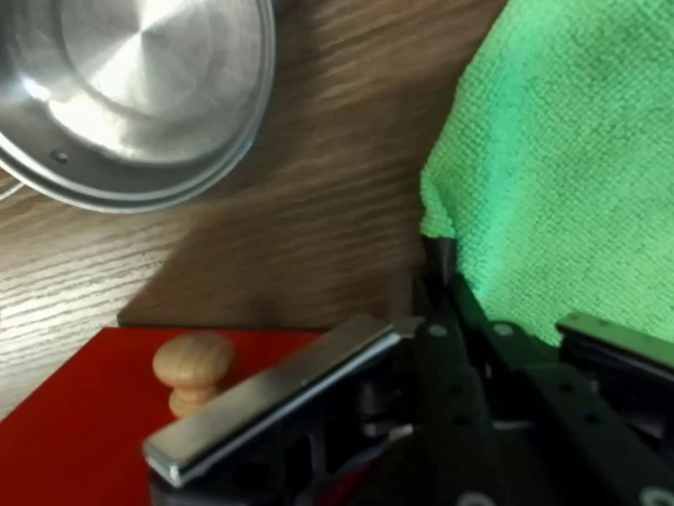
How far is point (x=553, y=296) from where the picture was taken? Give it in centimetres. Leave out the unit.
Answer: 18.5
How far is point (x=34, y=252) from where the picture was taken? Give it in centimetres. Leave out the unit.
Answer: 21.5
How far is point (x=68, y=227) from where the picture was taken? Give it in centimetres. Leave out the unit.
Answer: 20.8
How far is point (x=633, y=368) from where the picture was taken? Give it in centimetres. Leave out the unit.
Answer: 10.8
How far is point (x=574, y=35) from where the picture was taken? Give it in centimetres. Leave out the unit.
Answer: 15.3
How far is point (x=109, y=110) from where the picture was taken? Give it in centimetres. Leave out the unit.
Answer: 18.2
